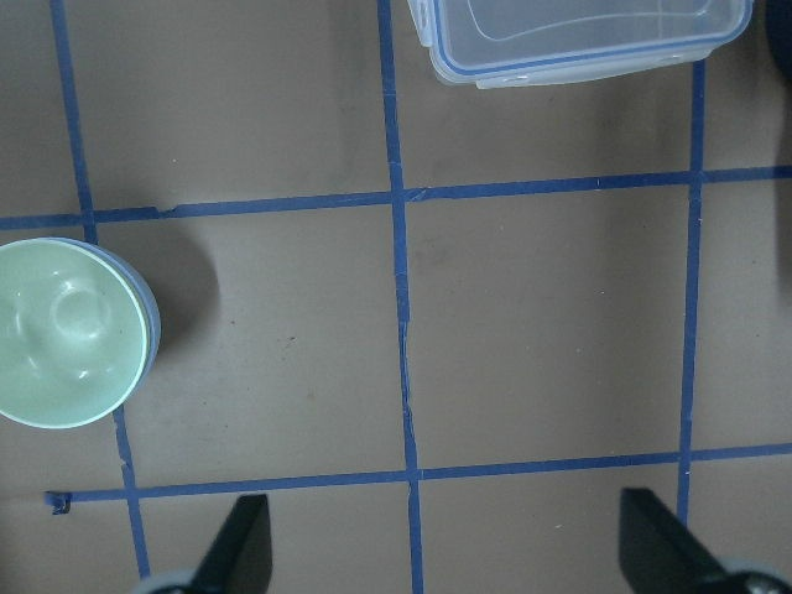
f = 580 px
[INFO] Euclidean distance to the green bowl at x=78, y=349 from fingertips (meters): 0.403
